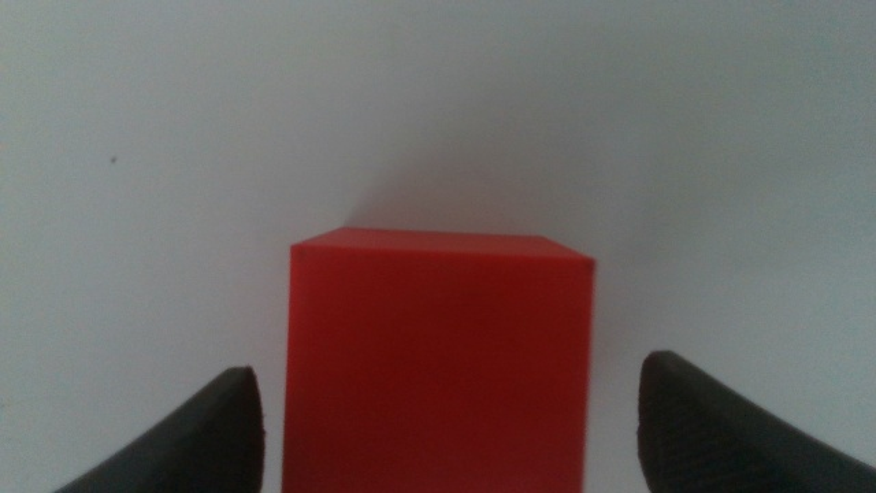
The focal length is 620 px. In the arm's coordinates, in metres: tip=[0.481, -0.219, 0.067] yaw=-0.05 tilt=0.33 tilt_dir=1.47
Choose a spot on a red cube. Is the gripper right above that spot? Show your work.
Red cube: pixel (438, 363)
Where the gripper would land: (464, 398)
Error right in the picture ≈ -0.005 m
Error up in the picture ≈ 0.011 m
Picture right, in the arm's axes = (cos(yaw), sin(yaw)) = (cos(-0.05), sin(-0.05)) = (0.999, -0.050)
Picture up, in the arm's axes = (-sin(yaw), cos(yaw)) = (0.050, 0.999)
Move = error right × picture right + error up × picture up = -0.005 × (0.999, -0.050) + 0.011 × (0.050, 0.999) = (-0.004, 0.011) m
New position = tip + move = (0.481, -0.219) + (-0.004, 0.011) = (0.477, -0.208) m
Distance to move = √((-0.004)² + 0.011²) = 0.012 m
Lined up (within 0.02 m)? 0.012 < 0.02, so yes
